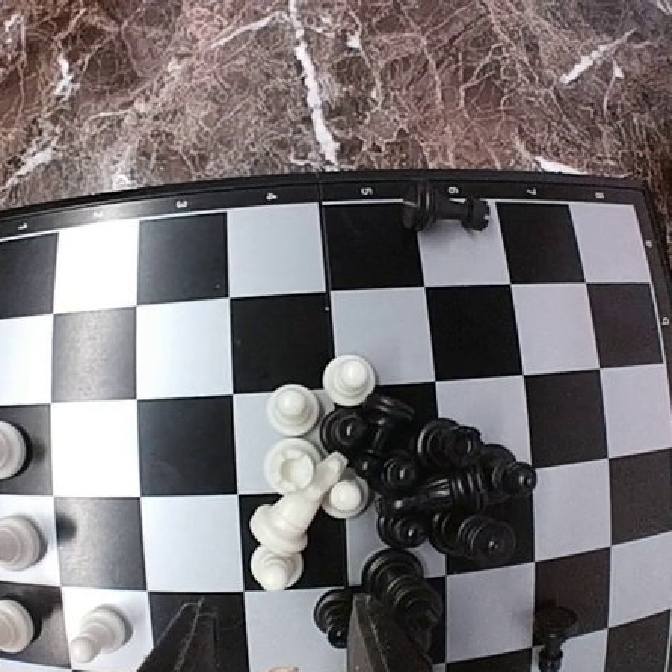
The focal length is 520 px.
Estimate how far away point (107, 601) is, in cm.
15.3
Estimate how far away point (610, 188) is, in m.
0.170
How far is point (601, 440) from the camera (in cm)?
15.5
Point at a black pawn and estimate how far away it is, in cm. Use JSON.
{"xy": [554, 622], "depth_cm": 13.6}
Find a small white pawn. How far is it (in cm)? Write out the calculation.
Pixel: (349, 373)
Edges: (331, 397), (367, 360)
Size in pixels = sqrt((367 - 331)^2 + (397 - 360)^2) = 52 px
True size ≈ 1.6 cm
Depth = focal length * true size / size in pixels = 520 * 1.6 / 52 = 16.0 cm
